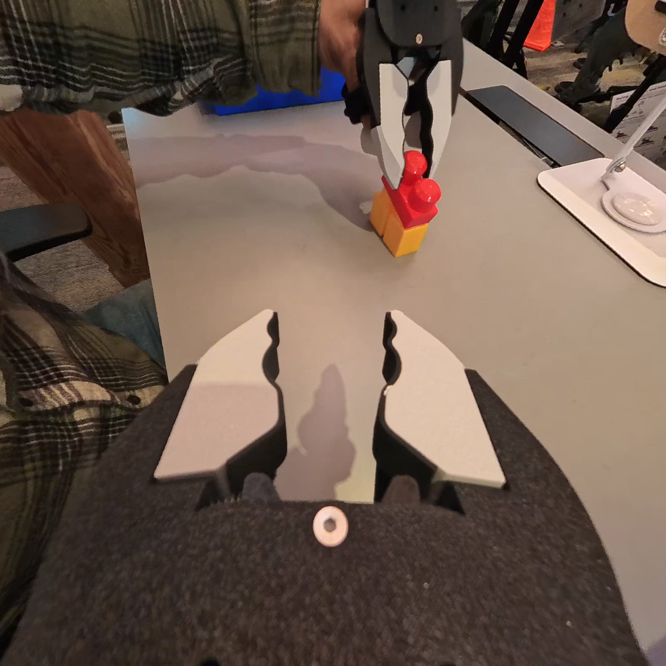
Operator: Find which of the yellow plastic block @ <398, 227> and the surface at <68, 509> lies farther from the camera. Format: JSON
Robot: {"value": "yellow plastic block @ <398, 227>"}
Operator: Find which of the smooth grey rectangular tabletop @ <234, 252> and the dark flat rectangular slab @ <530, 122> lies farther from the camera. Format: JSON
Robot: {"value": "dark flat rectangular slab"}
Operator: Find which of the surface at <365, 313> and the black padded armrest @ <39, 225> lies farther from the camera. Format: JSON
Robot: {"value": "black padded armrest @ <39, 225>"}
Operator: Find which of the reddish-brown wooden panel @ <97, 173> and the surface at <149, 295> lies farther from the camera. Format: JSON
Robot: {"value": "reddish-brown wooden panel @ <97, 173>"}
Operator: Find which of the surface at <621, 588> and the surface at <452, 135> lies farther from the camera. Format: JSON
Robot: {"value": "surface at <452, 135>"}
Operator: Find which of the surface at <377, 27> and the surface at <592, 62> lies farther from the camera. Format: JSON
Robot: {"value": "surface at <592, 62>"}
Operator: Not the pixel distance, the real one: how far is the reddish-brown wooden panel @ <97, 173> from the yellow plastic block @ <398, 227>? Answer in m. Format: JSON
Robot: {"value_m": 0.749}
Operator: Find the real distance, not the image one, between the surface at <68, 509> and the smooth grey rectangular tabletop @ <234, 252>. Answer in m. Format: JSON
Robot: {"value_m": 0.264}
